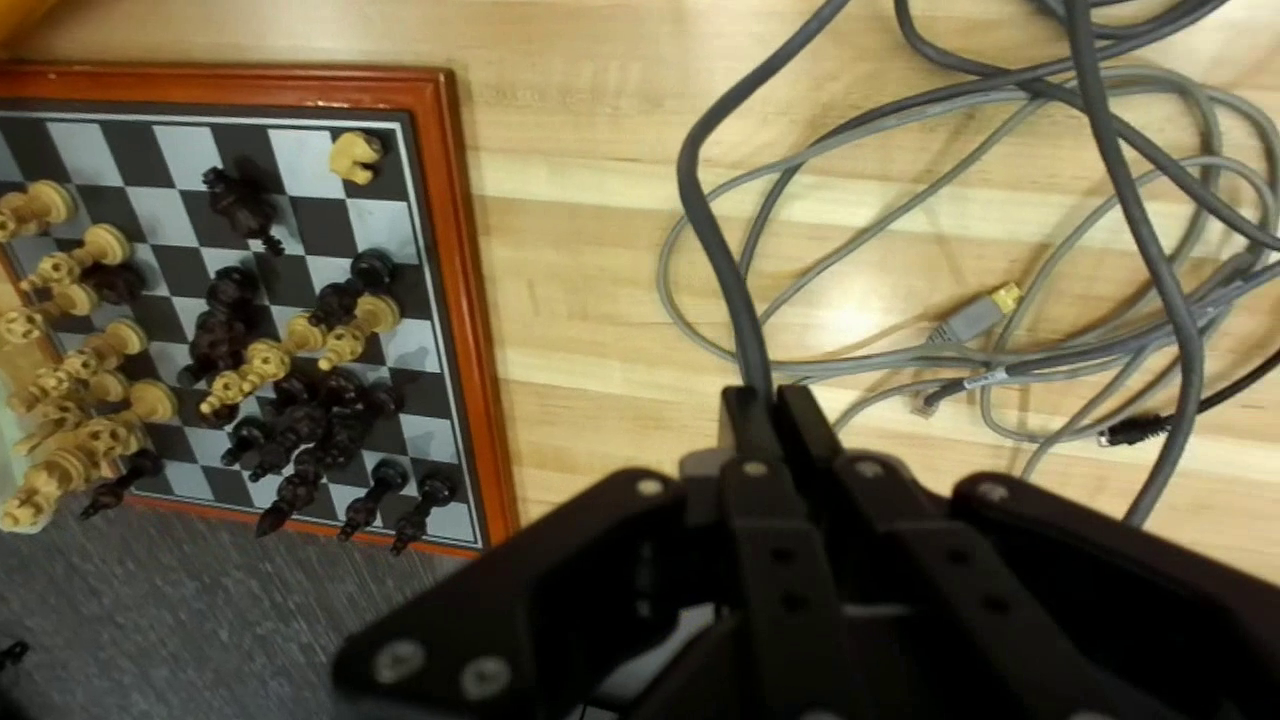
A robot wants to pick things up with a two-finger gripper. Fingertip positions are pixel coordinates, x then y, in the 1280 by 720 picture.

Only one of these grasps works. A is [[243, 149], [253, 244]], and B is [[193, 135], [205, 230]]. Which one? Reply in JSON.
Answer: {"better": "A", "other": "misses"}

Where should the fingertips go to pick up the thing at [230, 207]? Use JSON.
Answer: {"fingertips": [[204, 205], [300, 200]]}

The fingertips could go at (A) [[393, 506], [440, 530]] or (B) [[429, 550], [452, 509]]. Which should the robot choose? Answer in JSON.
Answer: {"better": "A", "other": "slips"}

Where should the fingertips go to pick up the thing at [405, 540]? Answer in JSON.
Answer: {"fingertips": [[398, 498], [436, 537]]}

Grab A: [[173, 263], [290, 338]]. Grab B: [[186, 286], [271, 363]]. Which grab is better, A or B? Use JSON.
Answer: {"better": "B", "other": "blocked"}

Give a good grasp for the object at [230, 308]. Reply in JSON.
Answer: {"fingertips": [[200, 284], [267, 320]]}

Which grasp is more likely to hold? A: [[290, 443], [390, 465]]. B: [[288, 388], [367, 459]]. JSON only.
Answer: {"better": "B", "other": "finger_hits_object"}

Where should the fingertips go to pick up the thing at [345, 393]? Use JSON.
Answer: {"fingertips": [[276, 414], [345, 476]]}

